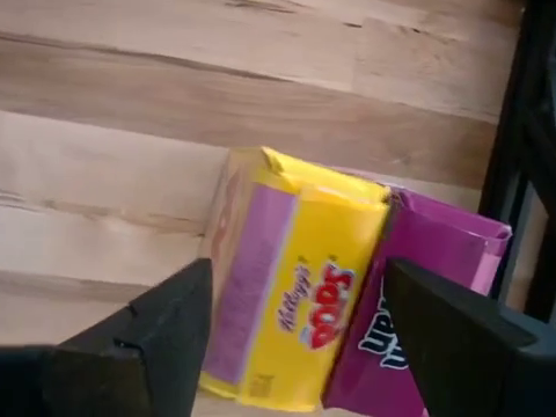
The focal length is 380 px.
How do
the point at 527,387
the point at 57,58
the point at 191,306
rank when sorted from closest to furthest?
the point at 527,387, the point at 191,306, the point at 57,58

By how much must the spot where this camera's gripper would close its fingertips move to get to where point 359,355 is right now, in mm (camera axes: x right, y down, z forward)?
(14, 24, 1)

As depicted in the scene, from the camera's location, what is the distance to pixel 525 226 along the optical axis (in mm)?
233

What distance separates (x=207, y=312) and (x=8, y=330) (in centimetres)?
19.3

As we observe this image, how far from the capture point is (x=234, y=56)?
0.690ft

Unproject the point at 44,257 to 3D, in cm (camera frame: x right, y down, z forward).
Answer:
(-13.2, 2.8, 21.1)

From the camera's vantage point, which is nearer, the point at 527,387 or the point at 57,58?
the point at 527,387

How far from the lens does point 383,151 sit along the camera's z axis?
0.23 meters

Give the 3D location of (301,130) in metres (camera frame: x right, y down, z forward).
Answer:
(0.014, -0.046, 0.223)

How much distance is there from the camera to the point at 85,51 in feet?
0.65

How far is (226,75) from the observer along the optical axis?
8.31 inches

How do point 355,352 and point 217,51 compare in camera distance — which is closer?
point 355,352

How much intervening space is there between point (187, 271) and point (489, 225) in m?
0.09

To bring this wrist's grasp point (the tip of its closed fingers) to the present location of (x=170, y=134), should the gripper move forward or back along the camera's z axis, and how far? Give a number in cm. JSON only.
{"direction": "forward", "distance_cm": 10.2}

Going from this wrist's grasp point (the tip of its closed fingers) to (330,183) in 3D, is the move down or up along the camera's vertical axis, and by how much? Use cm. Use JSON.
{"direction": "up", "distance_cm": 2.5}

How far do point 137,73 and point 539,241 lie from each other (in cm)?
26.9

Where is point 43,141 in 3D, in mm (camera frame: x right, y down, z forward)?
(-126, -36, 201)

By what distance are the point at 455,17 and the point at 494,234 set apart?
0.573ft

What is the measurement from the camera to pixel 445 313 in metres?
0.08

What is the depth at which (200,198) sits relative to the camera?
0.720ft

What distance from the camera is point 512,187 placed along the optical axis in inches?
9.05

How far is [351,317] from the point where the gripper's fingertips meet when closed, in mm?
18

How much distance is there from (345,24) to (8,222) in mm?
219

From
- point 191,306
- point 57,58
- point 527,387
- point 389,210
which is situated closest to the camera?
point 527,387

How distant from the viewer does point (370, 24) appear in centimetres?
22.0

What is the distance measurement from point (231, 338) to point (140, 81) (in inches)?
6.20
